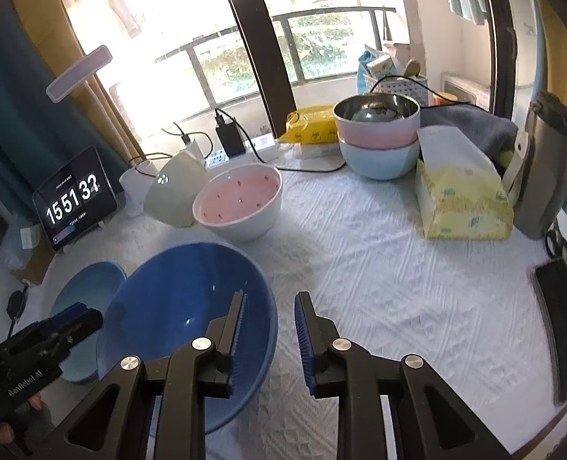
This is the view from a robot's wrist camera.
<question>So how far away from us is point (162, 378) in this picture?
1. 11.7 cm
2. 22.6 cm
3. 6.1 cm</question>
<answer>3. 6.1 cm</answer>
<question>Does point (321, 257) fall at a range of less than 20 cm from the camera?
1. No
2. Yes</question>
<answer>1. No</answer>
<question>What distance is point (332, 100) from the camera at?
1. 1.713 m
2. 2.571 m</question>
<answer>1. 1.713 m</answer>
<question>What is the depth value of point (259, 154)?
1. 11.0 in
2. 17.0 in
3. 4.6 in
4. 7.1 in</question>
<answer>2. 17.0 in</answer>
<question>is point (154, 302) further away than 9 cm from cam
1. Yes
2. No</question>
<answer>1. Yes</answer>
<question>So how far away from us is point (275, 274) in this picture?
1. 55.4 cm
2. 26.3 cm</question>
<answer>2. 26.3 cm</answer>
